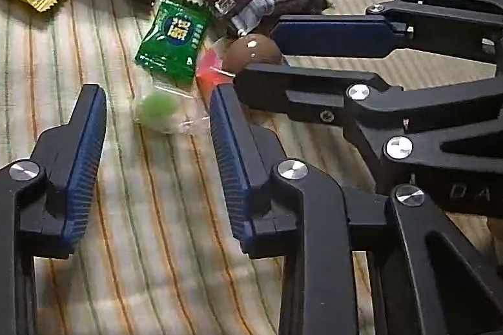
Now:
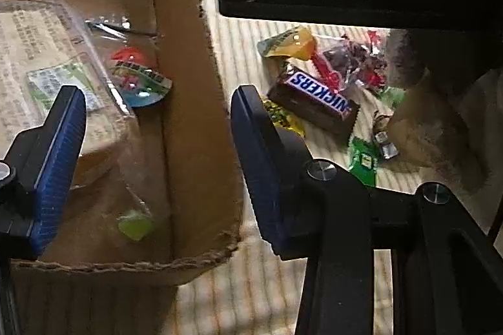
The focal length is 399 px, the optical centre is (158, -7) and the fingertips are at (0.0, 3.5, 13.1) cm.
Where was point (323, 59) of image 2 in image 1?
out of view
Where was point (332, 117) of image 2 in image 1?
out of view
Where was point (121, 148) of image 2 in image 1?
out of view
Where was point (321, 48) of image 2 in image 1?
out of view
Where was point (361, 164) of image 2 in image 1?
[167, 33]
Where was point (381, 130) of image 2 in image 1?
out of view
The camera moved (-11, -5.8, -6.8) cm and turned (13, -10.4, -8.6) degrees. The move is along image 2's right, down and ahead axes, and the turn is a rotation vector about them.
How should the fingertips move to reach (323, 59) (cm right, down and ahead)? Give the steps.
In image 1: out of view, so can't triangulate
Depth by eye ≈ 27.7 cm
Right of the camera ≈ 12.4 cm
Down from the camera ≈ 5.0 cm
From the fingertips = (right, down, depth) − fingertips = (12.4, 5.0, 27.7) − (0.0, 3.5, 13.1) = (12.4, 1.5, 14.6) cm
If I closed now, would that point be between the fingertips? no
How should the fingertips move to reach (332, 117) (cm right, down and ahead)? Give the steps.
In image 1: out of view, so can't triangulate
Depth by eye ≈ 24.8 cm
Right of the camera ≈ 12.1 cm
Down from the camera ≈ 8.6 cm
From the fingertips = (right, down, depth) − fingertips = (12.1, 8.6, 24.8) − (0.0, 3.5, 13.1) = (12.1, 5.1, 11.7) cm
If I closed now, would that point be between the fingertips? no
